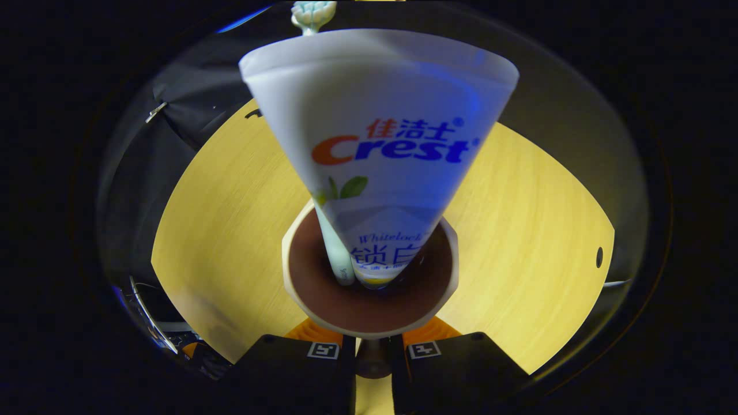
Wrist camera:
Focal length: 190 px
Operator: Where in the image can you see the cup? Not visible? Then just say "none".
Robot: (369, 314)
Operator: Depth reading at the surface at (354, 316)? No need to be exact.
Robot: 4 inches
